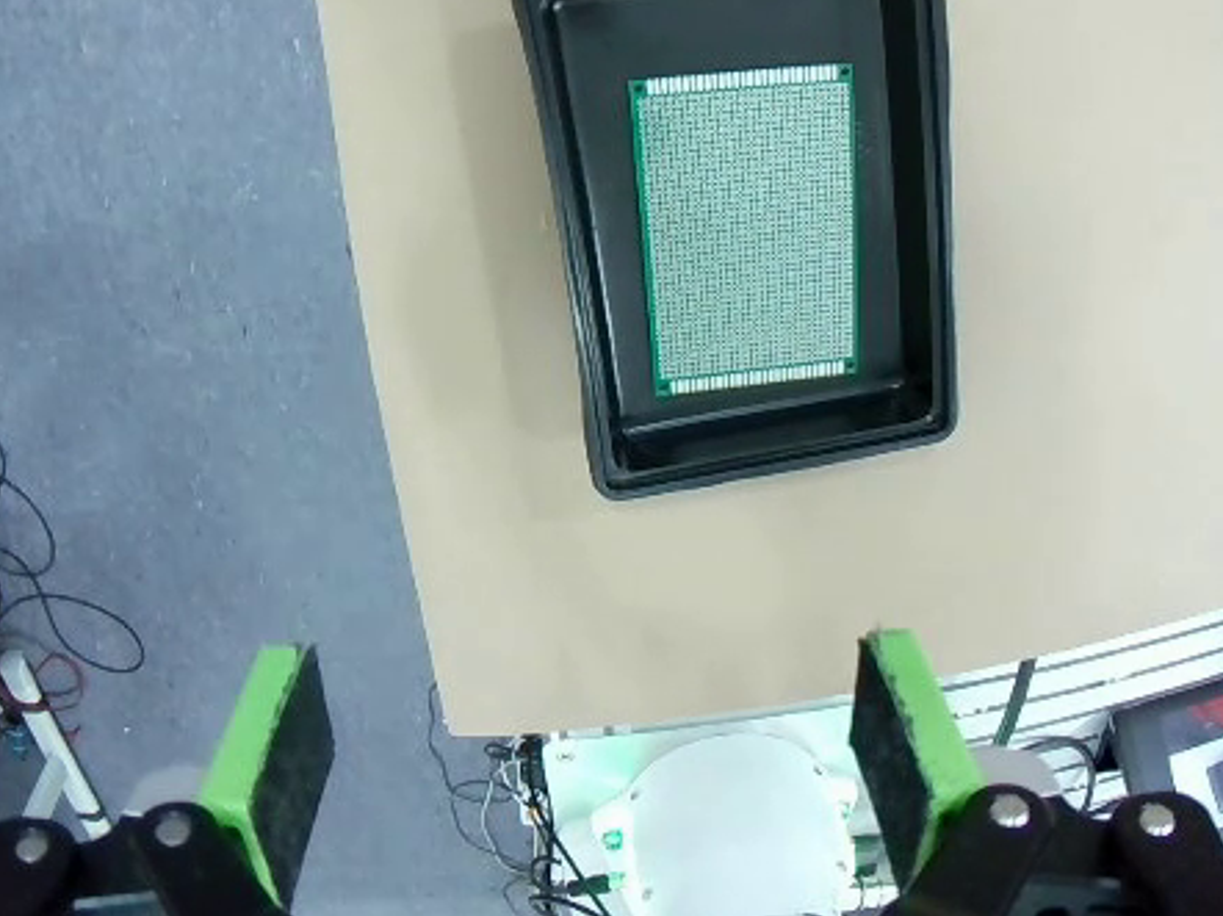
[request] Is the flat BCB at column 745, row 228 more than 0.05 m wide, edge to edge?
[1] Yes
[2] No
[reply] 1
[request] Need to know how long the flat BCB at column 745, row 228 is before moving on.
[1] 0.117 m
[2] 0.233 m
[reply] 1
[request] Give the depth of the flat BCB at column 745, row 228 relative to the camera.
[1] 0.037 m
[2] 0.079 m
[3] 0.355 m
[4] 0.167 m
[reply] 3
